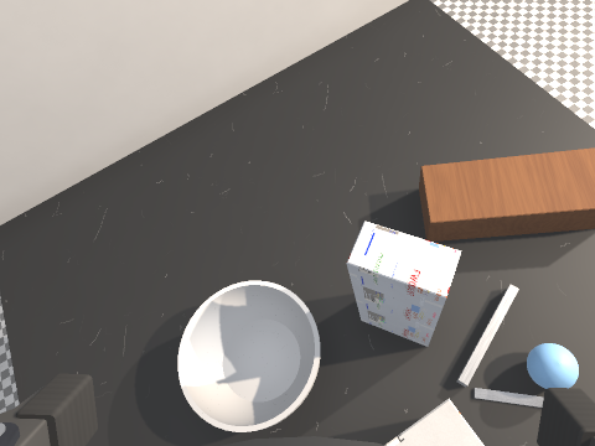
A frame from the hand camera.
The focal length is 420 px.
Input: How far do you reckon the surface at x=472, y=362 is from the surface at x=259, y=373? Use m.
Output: 0.206
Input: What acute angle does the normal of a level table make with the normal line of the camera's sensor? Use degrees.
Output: 29
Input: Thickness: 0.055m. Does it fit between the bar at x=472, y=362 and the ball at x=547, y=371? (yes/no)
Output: no
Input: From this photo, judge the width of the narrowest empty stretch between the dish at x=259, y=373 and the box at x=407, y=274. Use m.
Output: 0.042
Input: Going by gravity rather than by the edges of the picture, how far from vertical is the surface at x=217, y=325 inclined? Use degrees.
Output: 31
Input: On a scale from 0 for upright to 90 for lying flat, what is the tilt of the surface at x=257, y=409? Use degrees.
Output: 40
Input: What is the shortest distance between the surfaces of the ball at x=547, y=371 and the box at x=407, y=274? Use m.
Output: 0.083
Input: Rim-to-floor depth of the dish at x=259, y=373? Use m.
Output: 0.047
